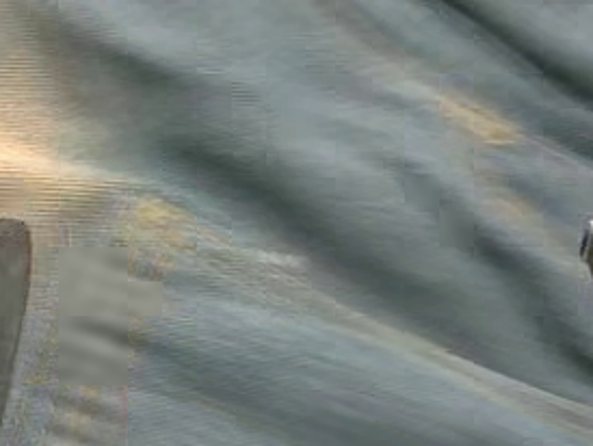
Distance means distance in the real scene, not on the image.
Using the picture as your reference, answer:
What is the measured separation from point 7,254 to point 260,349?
0.408ft

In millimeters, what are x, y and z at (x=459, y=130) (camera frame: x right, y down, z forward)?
(52, -29, 274)

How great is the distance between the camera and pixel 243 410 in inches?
8.24

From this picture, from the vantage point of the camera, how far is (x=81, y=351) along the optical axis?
20.3 cm

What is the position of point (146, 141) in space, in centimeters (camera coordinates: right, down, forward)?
(-3.9, -2.1, 22.2)

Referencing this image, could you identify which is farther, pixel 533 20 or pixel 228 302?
pixel 533 20

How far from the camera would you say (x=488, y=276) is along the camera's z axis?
24.9 cm

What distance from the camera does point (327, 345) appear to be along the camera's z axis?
8.79 inches

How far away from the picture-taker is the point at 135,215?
0.715 feet

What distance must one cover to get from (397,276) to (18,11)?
0.124 metres

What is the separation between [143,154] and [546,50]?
16.2 centimetres

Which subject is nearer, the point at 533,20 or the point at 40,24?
the point at 40,24

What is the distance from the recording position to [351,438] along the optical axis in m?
0.214

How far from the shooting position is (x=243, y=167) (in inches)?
9.20

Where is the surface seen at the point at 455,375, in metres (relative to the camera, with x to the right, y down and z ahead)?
(0.042, 0.041, 0.230)

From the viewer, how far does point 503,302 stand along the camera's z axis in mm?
246

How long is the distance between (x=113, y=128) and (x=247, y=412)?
0.079 m

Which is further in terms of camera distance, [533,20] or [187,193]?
[533,20]

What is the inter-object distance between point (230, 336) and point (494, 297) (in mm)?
79

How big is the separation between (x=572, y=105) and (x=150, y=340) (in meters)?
0.174

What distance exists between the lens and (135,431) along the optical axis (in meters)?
0.199
